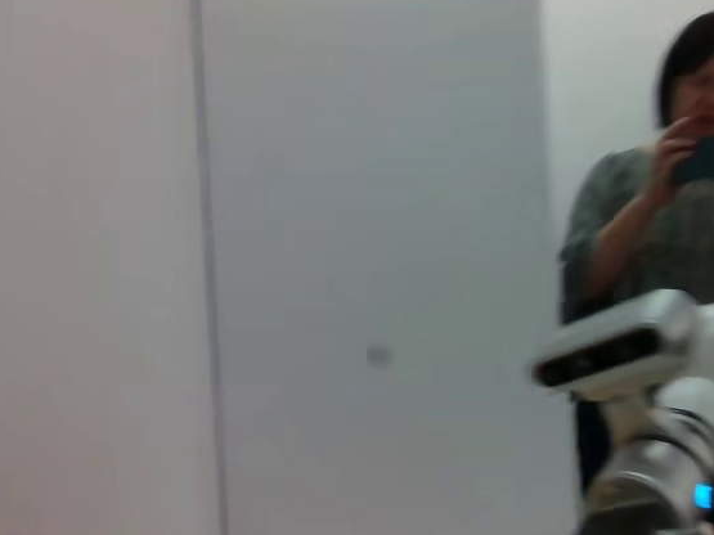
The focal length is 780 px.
Q: Compute the depth of the spot at (544, 134) in camera coordinates.
A: About 34 in.
Q: The spot at (524, 385) — depth?
A: About 34 in.
Q: depth from camera for the spot at (447, 32)
A: About 35 in.
Q: What's the camera's distance to the spot at (292, 242)?
A: About 36 in.
Q: What's the depth to the spot at (372, 391)?
A: About 35 in.
Q: Find the distance between the spot at (275, 184) and the camera.
A: About 36 in.
